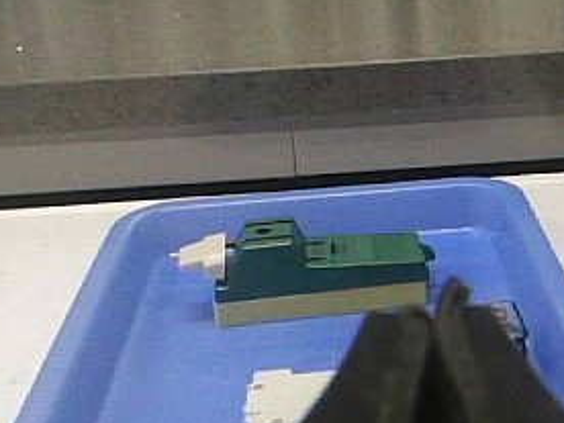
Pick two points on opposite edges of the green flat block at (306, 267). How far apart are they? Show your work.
Real size ≈ 11.9 cm
Opposite edges: (223, 275), (433, 255)
Apparent size = √((433 - 223)² + (275 - 255)²) = 211 px
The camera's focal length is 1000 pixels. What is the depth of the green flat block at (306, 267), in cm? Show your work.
Depth = focal length · real size / apparent size = 1000 · 11.9 / 211 = 56.4 cm
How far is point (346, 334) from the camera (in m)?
0.539
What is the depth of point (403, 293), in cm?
56.2
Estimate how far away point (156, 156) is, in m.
0.745
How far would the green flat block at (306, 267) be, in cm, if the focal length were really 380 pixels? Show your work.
Depth = focal length · real size / apparent size = 380 · 11.9 / 211 = 21.4 cm
